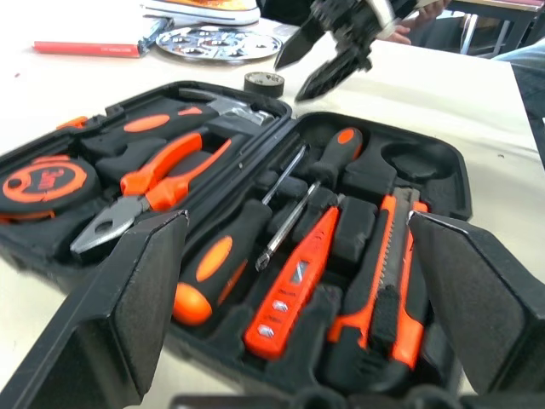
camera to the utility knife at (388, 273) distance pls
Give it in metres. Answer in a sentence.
The image puts the utility knife at (388, 273) at a depth of 0.179 metres.
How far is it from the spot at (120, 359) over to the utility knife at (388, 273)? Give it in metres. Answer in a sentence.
The vector from the spot at (120, 359) to the utility knife at (388, 273) has a length of 0.148 metres.
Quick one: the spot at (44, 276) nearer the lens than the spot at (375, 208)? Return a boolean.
true
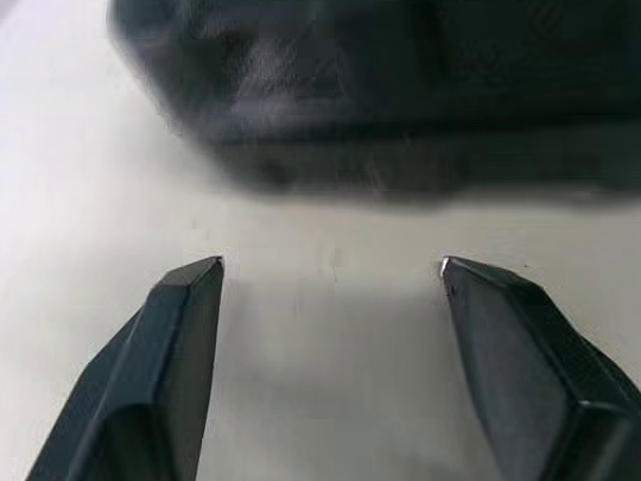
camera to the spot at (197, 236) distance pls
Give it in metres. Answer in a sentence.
The image puts the spot at (197, 236) at a depth of 0.127 metres.
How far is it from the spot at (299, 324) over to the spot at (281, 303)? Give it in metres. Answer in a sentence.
The vector from the spot at (299, 324) to the spot at (281, 303) has a length of 0.007 metres.
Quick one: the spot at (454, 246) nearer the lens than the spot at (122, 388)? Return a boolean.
false
